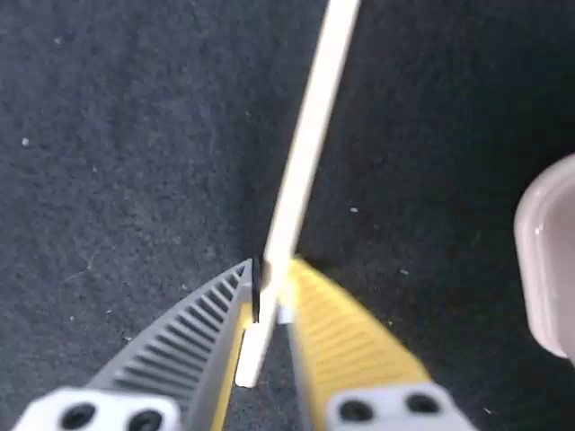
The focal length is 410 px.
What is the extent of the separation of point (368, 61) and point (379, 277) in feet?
0.209

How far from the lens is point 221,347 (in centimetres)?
9.8

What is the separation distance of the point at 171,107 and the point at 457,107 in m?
0.074

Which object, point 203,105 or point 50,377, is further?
point 50,377

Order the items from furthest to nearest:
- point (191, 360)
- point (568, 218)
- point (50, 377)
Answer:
point (50, 377) > point (568, 218) > point (191, 360)

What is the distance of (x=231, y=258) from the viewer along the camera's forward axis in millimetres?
124

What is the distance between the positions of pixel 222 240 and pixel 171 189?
0.021 meters

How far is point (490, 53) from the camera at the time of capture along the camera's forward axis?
10.0 centimetres

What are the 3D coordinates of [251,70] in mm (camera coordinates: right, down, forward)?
(-7, -35, 103)

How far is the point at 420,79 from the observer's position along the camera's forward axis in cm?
10.3

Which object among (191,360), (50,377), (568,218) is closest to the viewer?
(191,360)

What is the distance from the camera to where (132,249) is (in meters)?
0.123

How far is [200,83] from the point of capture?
4.09 inches

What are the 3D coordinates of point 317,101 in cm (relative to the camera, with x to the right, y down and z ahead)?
(1.0, -2.8, 10.6)

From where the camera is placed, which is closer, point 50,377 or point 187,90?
point 187,90

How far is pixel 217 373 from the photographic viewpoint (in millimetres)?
93

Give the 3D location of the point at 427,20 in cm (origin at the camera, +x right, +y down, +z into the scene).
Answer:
(3.6, -4.5, 9.8)

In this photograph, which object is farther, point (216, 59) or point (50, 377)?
point (50, 377)

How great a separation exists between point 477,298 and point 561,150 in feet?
0.164

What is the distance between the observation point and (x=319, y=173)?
0.114m

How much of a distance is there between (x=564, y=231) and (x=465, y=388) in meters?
0.066

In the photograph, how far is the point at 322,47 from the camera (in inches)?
3.96
